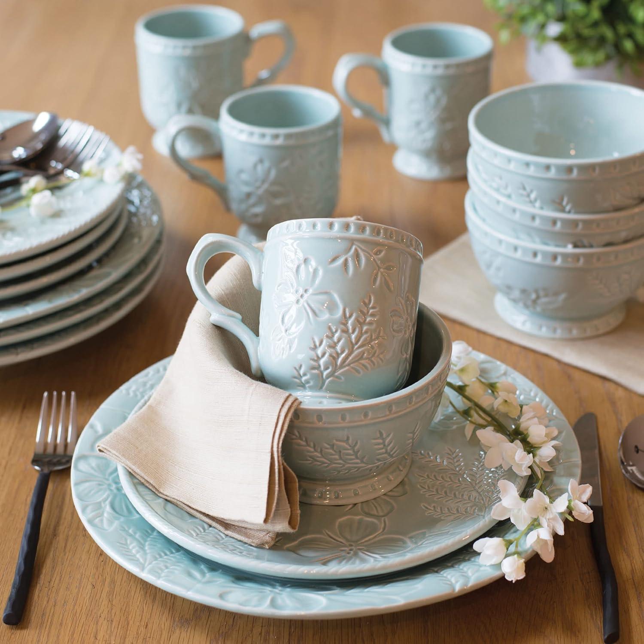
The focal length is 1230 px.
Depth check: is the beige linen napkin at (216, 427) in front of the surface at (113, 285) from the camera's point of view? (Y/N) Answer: Y.
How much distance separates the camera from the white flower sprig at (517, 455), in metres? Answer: About 0.693 m.
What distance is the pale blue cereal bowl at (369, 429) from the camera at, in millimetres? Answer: About 662 mm.
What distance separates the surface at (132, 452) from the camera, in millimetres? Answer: About 686 mm.
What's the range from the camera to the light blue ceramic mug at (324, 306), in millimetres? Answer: About 675 mm.
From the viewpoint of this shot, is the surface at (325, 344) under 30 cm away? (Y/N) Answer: N.
